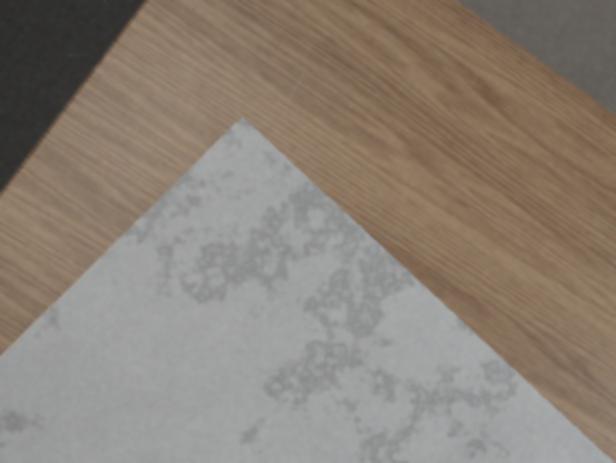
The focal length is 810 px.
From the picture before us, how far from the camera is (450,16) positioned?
1.309 ft

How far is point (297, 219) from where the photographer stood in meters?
0.375

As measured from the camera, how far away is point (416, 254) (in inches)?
14.86

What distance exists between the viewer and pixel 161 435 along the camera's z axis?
0.355 m

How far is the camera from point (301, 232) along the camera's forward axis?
1.228 ft
